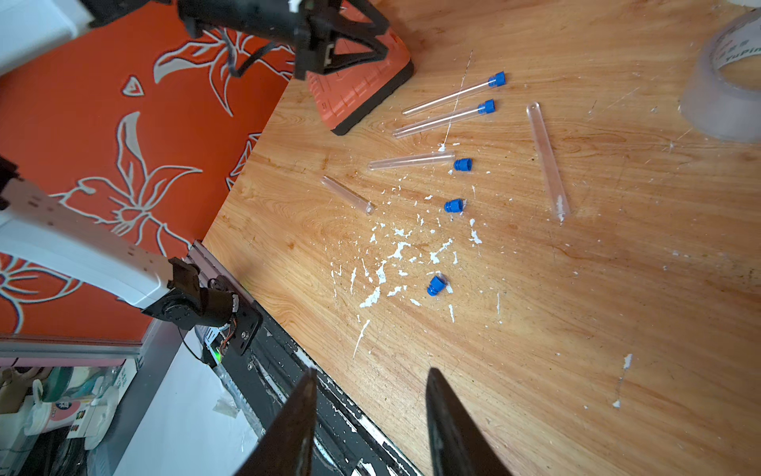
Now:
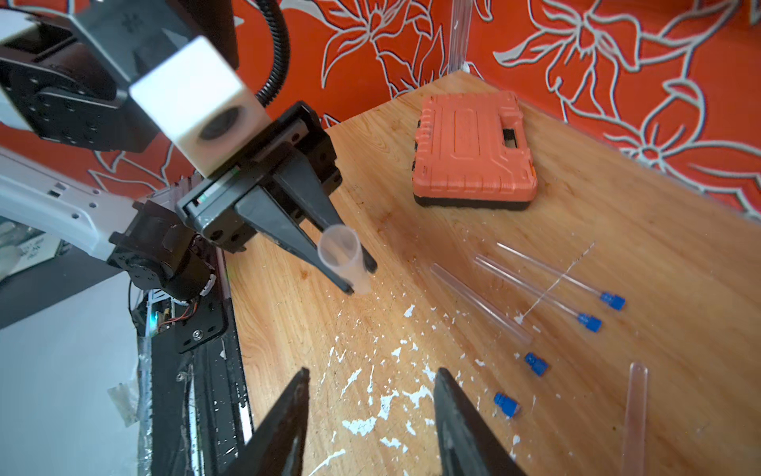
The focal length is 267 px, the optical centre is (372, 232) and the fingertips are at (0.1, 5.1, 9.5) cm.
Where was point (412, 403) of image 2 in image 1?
[397, 258]
